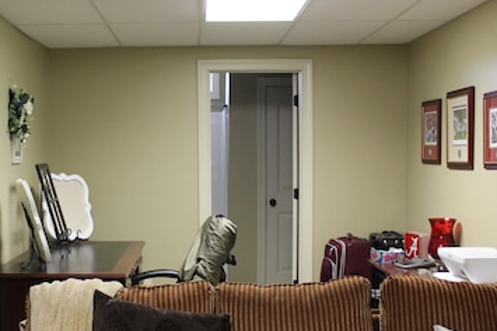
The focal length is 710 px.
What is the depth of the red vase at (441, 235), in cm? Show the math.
Edges: (436, 217), (436, 259)
Actual span ≈ 27.0 cm
Apparent span = 259 - 217 = 42 px
Distance = focal length * actual span / apparent span = 710 * 27.0 / 42 = 456.4 cm
